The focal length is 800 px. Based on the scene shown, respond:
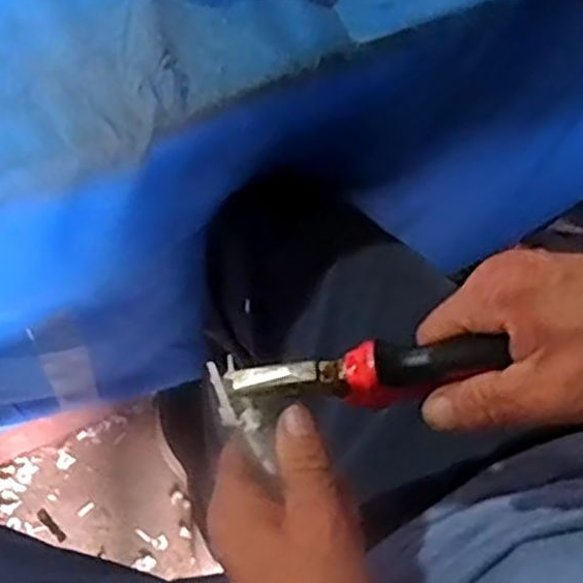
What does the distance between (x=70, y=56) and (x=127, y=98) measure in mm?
44

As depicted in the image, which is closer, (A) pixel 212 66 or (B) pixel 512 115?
(A) pixel 212 66

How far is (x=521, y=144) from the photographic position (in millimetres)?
677

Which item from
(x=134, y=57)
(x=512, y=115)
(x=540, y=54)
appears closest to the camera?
(x=134, y=57)

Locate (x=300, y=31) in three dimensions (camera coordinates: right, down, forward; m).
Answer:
(0.003, -0.153, 0.489)

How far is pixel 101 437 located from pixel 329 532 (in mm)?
719

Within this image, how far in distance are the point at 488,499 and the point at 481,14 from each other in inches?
11.86

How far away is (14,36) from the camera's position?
0.454m

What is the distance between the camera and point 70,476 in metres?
0.963

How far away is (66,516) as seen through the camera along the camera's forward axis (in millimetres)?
938

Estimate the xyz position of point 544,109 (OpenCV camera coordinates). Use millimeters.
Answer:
(185, -135, 641)

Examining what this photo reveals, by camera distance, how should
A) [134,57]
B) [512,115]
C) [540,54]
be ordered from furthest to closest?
[512,115], [540,54], [134,57]

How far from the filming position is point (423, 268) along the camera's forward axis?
1.940 ft

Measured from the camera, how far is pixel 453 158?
66.7cm

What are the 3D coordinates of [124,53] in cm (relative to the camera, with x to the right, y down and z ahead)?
(-9.6, -13.6, 45.8)

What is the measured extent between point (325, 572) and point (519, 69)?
0.406 m

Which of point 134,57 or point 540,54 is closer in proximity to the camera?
point 134,57

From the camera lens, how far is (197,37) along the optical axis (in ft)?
1.541

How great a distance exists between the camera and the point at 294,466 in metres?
0.347

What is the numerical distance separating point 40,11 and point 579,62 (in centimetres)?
36.8

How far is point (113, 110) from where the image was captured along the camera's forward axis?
44.1 cm

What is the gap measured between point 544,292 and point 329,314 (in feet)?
0.799
